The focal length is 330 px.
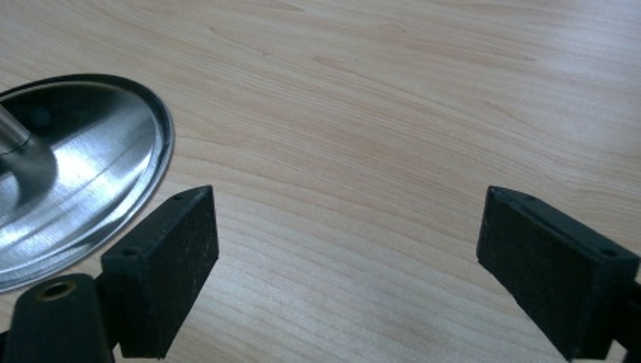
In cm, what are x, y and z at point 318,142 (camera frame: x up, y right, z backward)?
(2.2, -0.1, -18.7)

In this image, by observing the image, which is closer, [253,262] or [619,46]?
[253,262]

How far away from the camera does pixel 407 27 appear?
0.821 feet

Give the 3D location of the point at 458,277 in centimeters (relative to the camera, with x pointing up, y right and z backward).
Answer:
(-4.2, 6.1, -14.3)

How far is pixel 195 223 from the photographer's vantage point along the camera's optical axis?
8.4 centimetres

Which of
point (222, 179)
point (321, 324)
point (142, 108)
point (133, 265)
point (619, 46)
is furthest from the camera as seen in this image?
point (619, 46)

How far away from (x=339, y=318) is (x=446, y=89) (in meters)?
0.16

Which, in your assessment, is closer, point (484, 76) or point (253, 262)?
point (253, 262)

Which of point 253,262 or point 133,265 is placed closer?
point 133,265

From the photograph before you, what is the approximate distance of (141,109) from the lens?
0.652 feet

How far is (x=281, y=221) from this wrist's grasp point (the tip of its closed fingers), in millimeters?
56

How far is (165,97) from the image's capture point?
0.21 meters

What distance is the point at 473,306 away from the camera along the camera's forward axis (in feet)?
0.45

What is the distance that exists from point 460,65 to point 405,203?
121 mm

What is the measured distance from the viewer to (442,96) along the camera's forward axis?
208mm

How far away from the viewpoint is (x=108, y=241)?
154mm

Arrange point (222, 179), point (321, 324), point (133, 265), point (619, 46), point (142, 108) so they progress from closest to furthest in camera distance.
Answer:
point (133, 265)
point (321, 324)
point (222, 179)
point (142, 108)
point (619, 46)

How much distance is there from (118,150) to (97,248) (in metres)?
0.06

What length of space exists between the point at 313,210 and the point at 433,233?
0.190 feet

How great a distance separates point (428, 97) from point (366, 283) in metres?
0.13

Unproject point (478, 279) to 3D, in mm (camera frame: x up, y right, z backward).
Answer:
(-43, 69, -143)

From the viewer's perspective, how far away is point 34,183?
0.17 metres

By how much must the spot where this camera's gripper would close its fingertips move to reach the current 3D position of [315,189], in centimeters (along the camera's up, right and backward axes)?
(0.2, -1.1, -5.7)

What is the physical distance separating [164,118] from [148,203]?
0.06 metres

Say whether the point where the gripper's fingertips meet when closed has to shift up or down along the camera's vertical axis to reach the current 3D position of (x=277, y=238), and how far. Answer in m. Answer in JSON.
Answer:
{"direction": "down", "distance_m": 0.020}

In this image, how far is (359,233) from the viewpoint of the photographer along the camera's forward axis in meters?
0.15

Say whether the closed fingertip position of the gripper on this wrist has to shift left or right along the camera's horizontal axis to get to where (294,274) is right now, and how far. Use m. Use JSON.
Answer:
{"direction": "left", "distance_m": 0.020}
